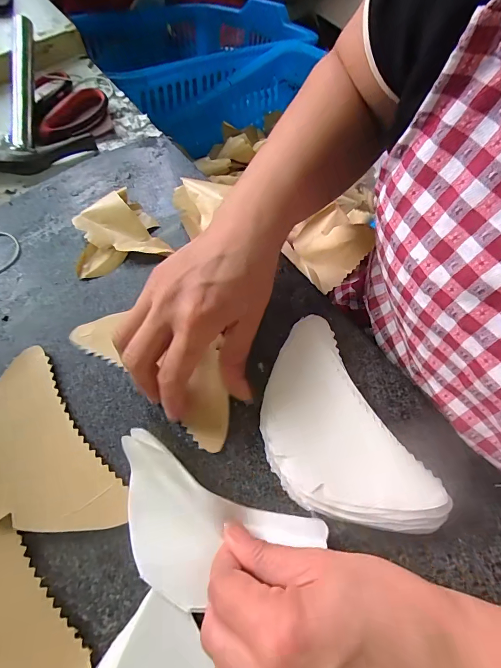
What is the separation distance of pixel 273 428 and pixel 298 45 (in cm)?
76.3

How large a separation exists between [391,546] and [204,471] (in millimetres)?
133

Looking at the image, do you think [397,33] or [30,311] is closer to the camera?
[397,33]

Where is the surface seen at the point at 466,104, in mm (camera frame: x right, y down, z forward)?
(100, -107, 165)

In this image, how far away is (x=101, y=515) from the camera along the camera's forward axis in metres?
0.234

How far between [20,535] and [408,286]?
0.288m

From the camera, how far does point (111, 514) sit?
0.772 feet

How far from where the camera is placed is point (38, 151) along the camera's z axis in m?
0.390

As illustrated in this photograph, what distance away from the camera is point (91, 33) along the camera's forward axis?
2.829 ft

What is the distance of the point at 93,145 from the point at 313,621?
0.475 metres

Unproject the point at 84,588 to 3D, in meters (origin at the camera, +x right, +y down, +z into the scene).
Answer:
(-0.104, 0.159, 0.223)

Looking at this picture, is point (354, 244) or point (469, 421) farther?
point (354, 244)

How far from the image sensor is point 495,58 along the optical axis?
15.3 cm

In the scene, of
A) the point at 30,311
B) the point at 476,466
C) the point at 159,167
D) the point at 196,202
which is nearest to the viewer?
the point at 476,466

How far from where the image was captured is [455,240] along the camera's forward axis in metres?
0.179

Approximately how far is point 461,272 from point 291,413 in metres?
0.138

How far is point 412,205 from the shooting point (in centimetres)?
19.8

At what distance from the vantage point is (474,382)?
19.9cm

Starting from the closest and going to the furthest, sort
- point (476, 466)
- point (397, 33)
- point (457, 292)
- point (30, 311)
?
point (457, 292) < point (397, 33) < point (476, 466) < point (30, 311)

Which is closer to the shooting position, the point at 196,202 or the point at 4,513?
the point at 4,513

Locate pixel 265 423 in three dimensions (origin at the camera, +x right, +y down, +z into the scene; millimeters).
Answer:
(11, 63, 251)

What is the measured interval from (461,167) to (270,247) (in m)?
0.118

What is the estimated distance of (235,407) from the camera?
0.271 m
